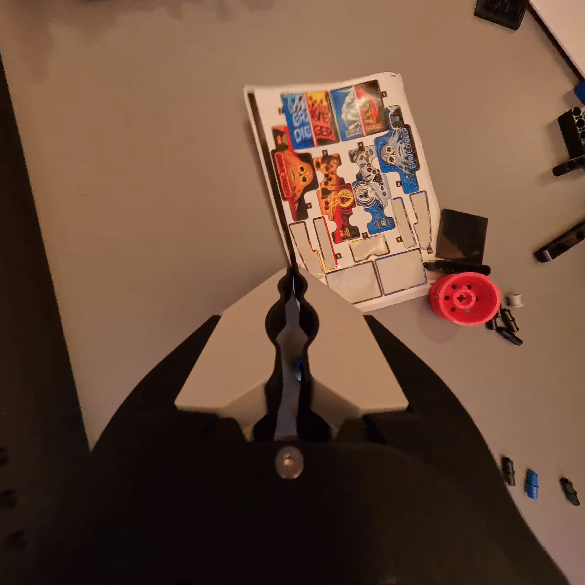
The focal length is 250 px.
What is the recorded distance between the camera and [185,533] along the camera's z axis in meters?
0.041

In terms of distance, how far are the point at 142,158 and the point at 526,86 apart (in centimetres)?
25.9

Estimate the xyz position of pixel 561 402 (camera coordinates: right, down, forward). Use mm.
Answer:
(183, 74, 167)

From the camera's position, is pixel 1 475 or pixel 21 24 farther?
pixel 21 24

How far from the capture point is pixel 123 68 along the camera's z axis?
149 millimetres

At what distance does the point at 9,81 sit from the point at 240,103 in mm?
133

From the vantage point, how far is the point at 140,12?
0.150 meters

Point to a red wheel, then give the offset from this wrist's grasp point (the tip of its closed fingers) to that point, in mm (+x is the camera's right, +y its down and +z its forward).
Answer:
[463,299], offset (103, 19, -4)

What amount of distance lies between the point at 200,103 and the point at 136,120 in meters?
0.040

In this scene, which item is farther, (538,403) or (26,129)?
(538,403)

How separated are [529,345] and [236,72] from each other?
0.858ft

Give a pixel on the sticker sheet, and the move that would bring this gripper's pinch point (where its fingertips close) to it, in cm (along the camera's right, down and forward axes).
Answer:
(348,189), offset (3.6, -5.1, 0.6)

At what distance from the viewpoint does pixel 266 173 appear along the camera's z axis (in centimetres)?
15.5

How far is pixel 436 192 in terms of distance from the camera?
0.534 ft

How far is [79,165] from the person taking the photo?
0.479 ft

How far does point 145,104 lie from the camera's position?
14.9 centimetres

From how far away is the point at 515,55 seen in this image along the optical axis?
0.168 m

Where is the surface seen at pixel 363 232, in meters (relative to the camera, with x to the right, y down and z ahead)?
(0.046, -0.039, 0.159)
